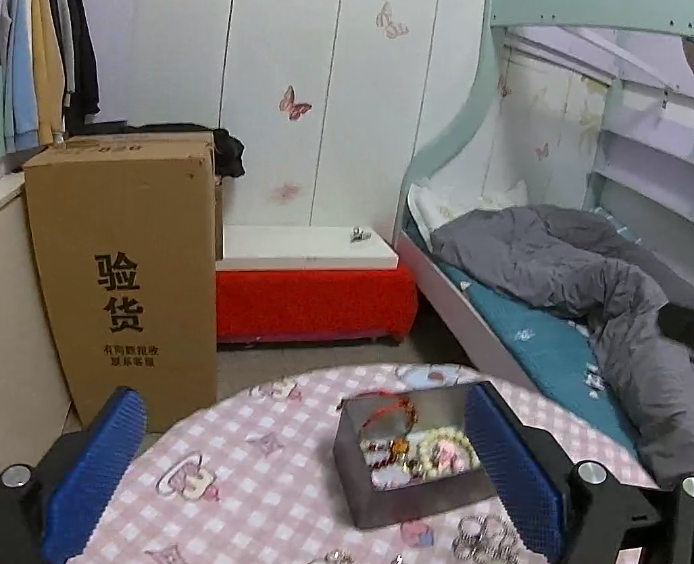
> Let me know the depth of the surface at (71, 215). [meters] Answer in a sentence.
In this image, the depth of the surface at (71, 215) is roughly 0.762 m.
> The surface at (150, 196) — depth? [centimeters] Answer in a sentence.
From where the picture was taken, the surface at (150, 196) is about 79.9 cm away.
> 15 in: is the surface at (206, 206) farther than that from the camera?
yes
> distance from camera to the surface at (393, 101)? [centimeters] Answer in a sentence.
The surface at (393, 101) has a depth from the camera of 154.4 cm.
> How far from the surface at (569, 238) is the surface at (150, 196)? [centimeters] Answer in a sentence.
The surface at (150, 196) and the surface at (569, 238) sit about 146.6 cm from each other.
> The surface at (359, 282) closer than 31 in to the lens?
no
